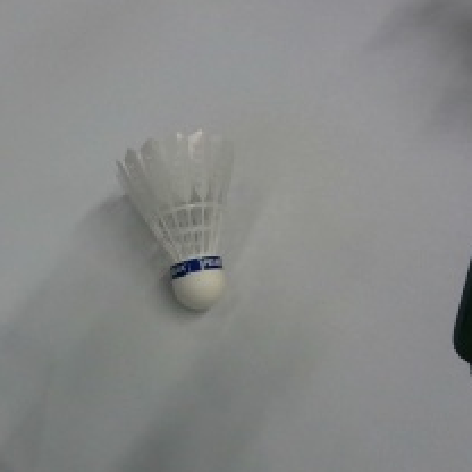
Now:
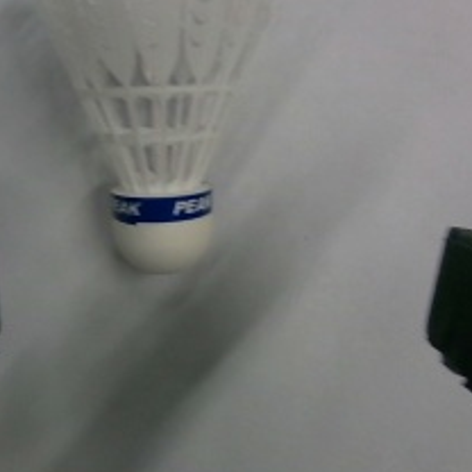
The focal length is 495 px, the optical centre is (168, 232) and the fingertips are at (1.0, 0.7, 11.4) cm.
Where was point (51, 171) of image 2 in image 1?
[135, 273]
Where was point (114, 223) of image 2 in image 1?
[173, 281]
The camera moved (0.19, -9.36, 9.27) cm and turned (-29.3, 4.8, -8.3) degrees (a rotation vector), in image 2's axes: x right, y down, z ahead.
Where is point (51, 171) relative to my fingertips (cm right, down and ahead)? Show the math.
Same point in image 1: (135, 273)
Lens distortion: small
Corrected for the turn = (135, 273) rotated by (29.3, -4.8, 8.3) degrees = (101, -4)
Shift in y = -4 - 171 = -175 px
Pixels from centre = -4 - 232 = -236 px
Depth = (focal length · move down - pixels from centre · move ahead) / shift = (495 · (-9.36) - (-236) · 9.27) / (-175) = (-4633.2 - (-2187.72)) / (-175) = -2445.48 / (-175) = 14.0 cm
Right of the camera = (x - centre x) · depth / focal length = (51 - 168) · 14.0 / 495 = -3.3 cm
Down from the camera = (y - centre y) · depth / focal length = (171 - 232) · 14.0 / 495 = -1.7 cm
From the fingertips = (right, down, depth) - fingertips = (-3.3, -1.7, 14.0) - (1.0, 0.7, 11.4) = (-4.3, -2.4, 2.6) cm
Between the fingers? no
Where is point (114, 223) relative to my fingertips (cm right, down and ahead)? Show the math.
Same point in image 1: (173, 281)
Lens distortion: small
Corrected for the turn = (173, 281) rotated by (29.3, -4.8, 8.3) degrees = (141, 13)
Shift in y = 13 - 223 = -210 px
Pixels from centre = 13 - 232 = -219 px
Depth = (focal length · move down - pixels from centre · move ahead) / shift = (495 · (-9.36) - (-219) · 9.27) / (-210) = (-4633.2 - (-2030.13)) / (-210) = -2603.07 / (-210) = 12.4 cm
Right of the camera = (x - centre x) · depth / focal length = (114 - 168) · 12.4 / 495 = -1.4 cm
Down from the camera = (y - centre y) · depth / focal length = (223 - 232) · 12.4 / 495 = -0.2 cm
From the fingertips = (right, down, depth) - fingertips = (-1.4, -0.2, 12.4) - (1.0, 0.7, 11.4) = (-2.4, -0.9, 1.0) cm
Between the fingers? maybe
